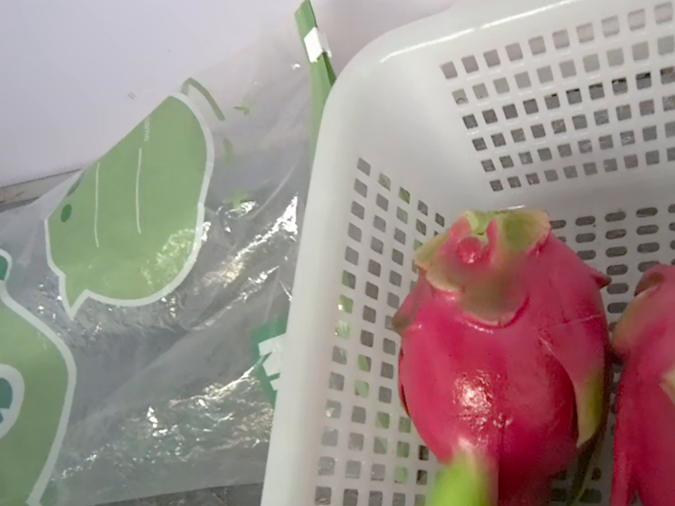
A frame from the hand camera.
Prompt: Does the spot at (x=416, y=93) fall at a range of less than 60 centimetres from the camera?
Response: yes

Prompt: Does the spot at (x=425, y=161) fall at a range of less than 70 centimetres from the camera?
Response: yes

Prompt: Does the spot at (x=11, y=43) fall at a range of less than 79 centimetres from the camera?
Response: yes

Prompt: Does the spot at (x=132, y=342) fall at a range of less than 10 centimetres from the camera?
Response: no

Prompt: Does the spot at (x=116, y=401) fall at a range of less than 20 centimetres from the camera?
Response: no

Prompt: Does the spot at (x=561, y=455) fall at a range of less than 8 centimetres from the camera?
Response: no

